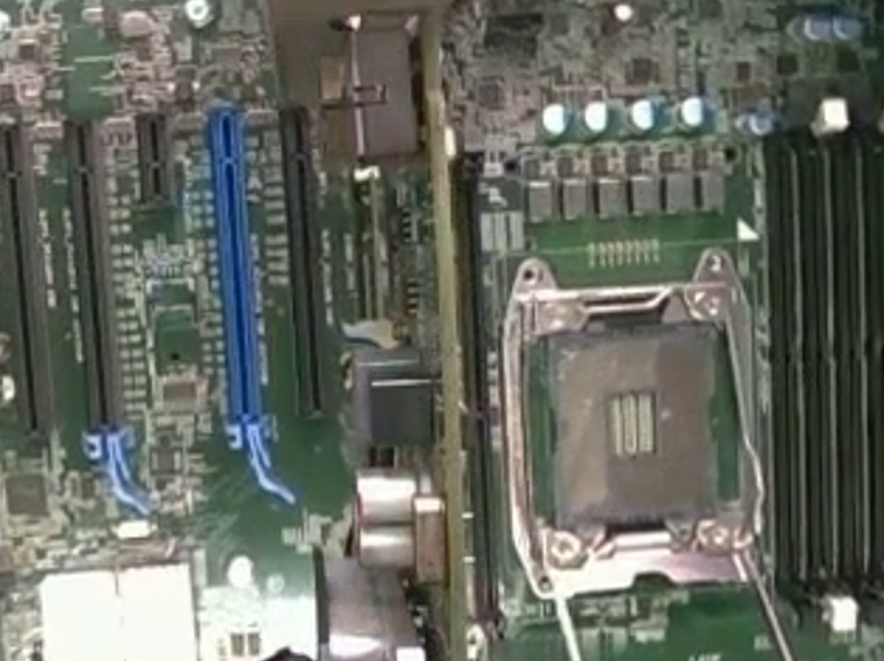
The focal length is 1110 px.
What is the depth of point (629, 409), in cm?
33.5
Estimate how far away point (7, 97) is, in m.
0.317
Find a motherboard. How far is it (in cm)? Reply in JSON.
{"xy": [130, 288], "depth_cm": 32.5}
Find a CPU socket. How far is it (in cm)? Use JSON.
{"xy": [637, 479], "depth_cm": 33.5}
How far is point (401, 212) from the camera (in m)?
0.325
